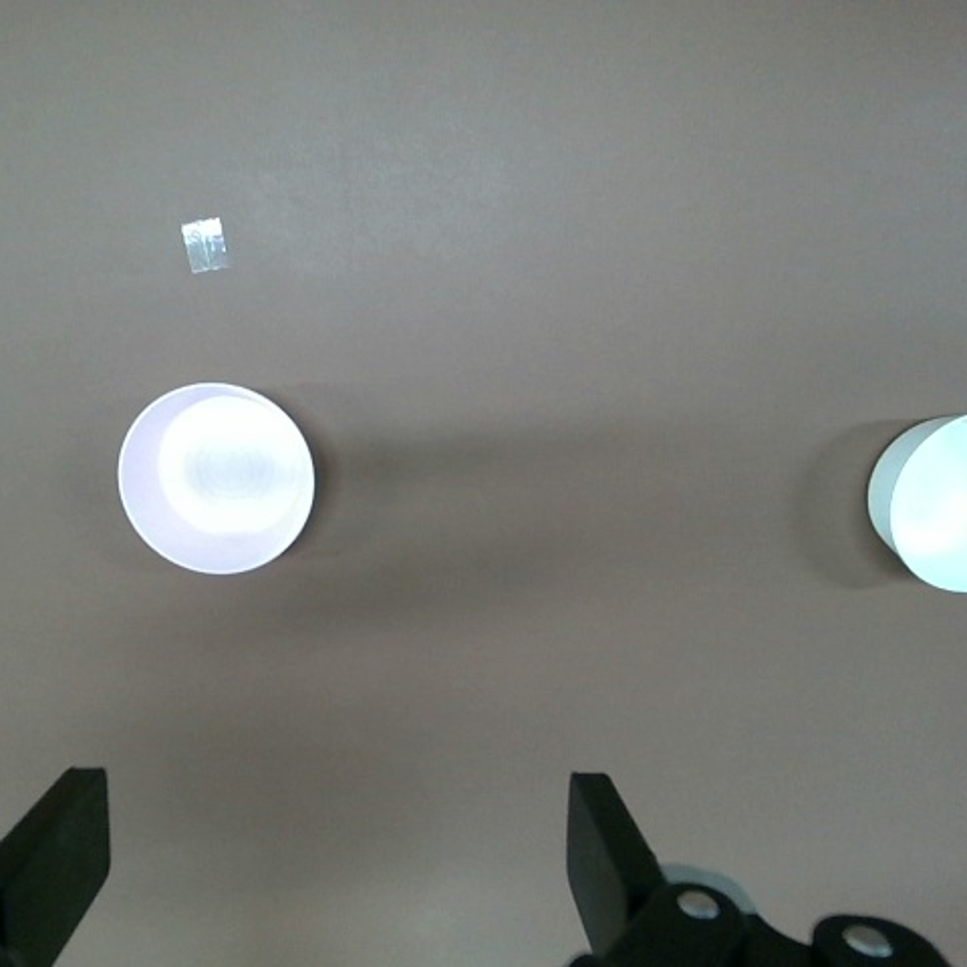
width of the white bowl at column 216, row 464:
4.7 in
